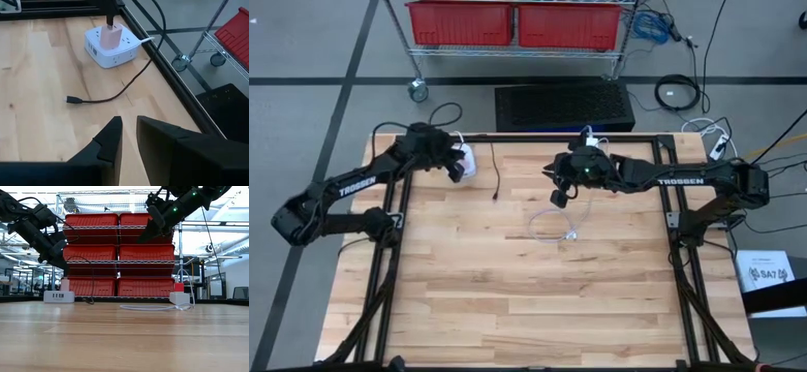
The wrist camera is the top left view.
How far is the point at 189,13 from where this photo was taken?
93.19 inches

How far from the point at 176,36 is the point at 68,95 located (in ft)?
6.00

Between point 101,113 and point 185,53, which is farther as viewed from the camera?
point 185,53

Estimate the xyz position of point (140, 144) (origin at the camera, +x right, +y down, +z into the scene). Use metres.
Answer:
(0.008, 0.027, 0.096)

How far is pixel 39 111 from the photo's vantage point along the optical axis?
316 mm

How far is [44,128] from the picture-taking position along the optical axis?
0.30 m

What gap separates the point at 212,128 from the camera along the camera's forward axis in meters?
0.35

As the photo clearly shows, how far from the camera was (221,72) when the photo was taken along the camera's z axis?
5.632 ft

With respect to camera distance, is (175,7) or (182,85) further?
(175,7)

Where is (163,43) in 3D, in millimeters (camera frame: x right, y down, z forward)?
(371, -483, 1828)

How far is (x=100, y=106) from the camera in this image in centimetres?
35.0

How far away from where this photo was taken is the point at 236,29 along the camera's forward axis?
3.860ft

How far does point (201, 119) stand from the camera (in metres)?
0.37

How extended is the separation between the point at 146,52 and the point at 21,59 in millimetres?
295

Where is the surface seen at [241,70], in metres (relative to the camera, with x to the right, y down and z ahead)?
(0.694, -0.137, 1.152)

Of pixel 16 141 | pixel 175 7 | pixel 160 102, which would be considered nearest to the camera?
pixel 16 141

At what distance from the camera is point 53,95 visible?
342 millimetres

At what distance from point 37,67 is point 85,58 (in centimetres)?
10.8

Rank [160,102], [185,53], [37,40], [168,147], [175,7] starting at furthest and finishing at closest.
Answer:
[175,7]
[185,53]
[37,40]
[160,102]
[168,147]

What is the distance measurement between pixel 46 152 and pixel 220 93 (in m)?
0.61

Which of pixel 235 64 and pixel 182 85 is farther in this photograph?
pixel 235 64

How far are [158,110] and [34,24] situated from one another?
38.0 cm
